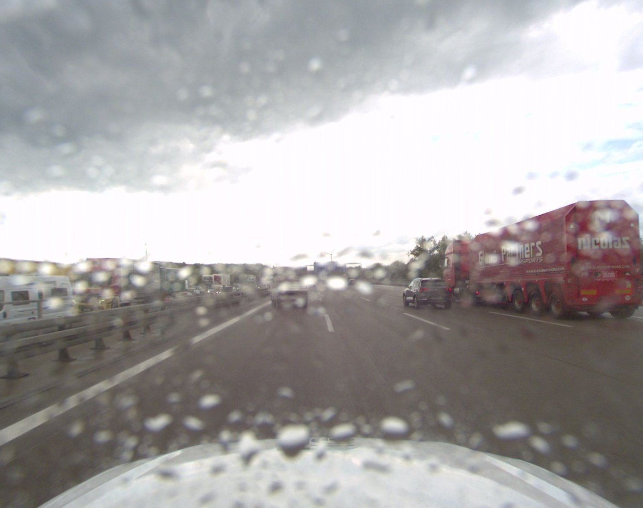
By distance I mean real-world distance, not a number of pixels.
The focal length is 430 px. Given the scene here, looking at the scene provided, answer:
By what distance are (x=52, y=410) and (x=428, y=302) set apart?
54.9ft

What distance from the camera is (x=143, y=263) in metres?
34.6

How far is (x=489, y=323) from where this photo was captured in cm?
1342

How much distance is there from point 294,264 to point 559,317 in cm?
1331

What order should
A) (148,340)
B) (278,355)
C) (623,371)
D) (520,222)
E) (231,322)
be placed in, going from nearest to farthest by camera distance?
(623,371) < (278,355) < (148,340) < (231,322) < (520,222)

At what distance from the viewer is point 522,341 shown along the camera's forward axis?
9633 millimetres

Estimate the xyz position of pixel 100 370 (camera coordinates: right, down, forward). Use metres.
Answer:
(-3.77, 1.95, 7.05)

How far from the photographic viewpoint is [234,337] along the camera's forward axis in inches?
438

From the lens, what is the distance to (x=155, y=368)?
23.7 feet

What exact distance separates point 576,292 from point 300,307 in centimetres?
1298

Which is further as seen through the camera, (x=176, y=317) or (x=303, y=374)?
(x=176, y=317)

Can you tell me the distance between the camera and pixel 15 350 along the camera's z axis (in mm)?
6057

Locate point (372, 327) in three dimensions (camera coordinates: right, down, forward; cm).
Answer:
(160, 228, 1324)

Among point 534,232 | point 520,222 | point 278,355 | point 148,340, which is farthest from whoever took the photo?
point 520,222

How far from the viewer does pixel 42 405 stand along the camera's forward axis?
5.06m

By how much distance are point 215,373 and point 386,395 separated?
9.44ft

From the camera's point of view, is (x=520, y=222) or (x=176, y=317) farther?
(x=520, y=222)

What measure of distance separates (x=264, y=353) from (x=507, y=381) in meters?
4.61

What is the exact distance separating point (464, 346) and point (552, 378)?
9.72ft

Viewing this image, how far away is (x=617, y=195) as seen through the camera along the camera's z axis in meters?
13.7

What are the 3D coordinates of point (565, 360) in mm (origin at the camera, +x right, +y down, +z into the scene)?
(4283, 1852, 7475)

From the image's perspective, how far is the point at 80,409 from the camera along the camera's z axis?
193 inches
